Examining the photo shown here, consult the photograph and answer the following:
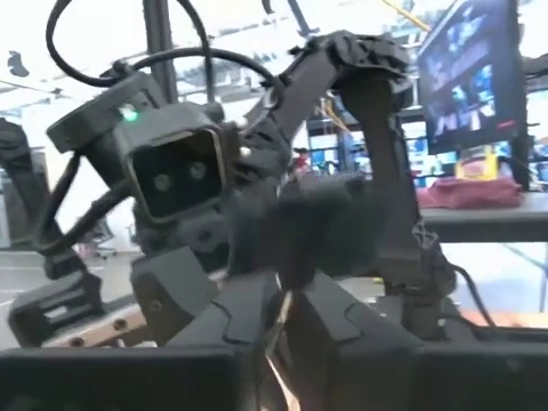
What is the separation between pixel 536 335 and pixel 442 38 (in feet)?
2.703

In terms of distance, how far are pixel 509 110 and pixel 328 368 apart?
2.811 feet

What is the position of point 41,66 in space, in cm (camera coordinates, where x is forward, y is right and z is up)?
(388.8, -259.1, 155.1)

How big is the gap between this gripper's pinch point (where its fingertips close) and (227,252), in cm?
8.1

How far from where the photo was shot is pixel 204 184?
0.632ft

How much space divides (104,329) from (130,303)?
0.055 ft

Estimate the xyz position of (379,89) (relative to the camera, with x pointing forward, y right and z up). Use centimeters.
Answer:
(43.6, 11.9, 13.2)

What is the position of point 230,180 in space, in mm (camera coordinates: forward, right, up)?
(200, -24, 13)

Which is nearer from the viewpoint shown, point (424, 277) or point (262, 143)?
point (262, 143)

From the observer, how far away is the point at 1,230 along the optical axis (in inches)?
165.95

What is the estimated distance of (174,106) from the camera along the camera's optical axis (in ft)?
0.619

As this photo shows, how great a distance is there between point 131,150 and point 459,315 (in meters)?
0.547

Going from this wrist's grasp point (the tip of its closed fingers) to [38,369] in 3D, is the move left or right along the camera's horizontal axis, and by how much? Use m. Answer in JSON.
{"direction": "left", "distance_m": 0.022}

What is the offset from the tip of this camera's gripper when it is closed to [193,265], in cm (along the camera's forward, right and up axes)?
(5.2, -3.6, -0.7)

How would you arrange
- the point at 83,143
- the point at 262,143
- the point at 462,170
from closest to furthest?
the point at 83,143
the point at 262,143
the point at 462,170

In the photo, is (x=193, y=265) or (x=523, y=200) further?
(x=523, y=200)

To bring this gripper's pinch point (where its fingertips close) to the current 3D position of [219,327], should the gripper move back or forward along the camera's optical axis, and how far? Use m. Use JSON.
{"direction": "back", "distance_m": 0.047}

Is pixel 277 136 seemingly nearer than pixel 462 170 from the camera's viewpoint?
Yes

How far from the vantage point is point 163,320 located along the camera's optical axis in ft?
0.508

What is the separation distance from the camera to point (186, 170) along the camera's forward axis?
18.7cm

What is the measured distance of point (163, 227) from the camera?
18.4cm

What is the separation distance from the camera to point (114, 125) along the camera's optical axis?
21.9 cm

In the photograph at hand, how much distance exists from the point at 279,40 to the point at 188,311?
396.0 cm

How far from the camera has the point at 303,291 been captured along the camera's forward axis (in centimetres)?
8.4

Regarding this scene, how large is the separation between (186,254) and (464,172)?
1.199m

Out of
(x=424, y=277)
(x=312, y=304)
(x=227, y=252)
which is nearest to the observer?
(x=312, y=304)

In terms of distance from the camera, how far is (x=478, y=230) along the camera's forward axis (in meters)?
0.803
